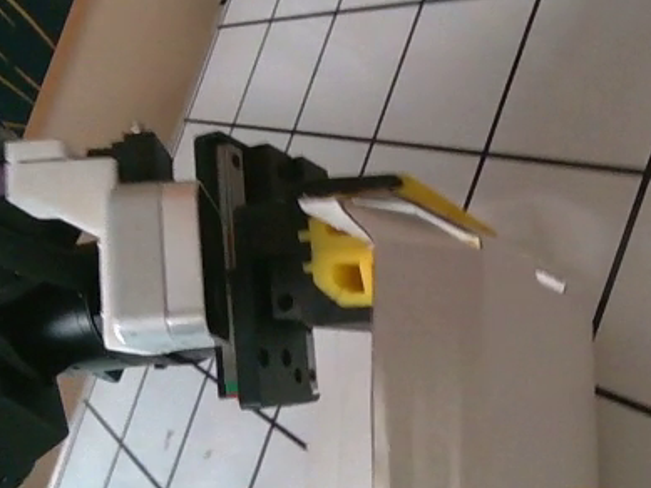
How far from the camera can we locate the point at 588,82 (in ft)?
1.072

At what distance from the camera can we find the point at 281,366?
228 mm

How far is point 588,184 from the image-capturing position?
0.309 m

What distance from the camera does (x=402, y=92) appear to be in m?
0.438

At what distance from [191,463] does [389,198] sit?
1.174 feet

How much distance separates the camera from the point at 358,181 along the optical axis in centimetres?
22.6

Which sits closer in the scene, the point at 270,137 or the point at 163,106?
the point at 270,137

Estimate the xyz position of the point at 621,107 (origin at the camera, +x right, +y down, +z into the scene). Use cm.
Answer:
(14.2, -6.6, 30.7)

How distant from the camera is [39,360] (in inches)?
10.12

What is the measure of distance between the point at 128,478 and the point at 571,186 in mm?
448

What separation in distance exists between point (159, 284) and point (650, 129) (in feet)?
0.766

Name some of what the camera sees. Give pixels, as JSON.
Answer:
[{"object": "box panel", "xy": [482, 427]}]

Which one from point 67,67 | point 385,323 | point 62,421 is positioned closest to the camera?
point 385,323

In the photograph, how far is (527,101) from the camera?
35.4cm

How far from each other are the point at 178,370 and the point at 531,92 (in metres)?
0.360

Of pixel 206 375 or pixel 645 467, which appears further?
pixel 206 375

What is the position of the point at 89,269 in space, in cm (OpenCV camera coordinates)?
(-8.0, 0.9, 23.7)

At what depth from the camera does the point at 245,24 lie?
64.9cm
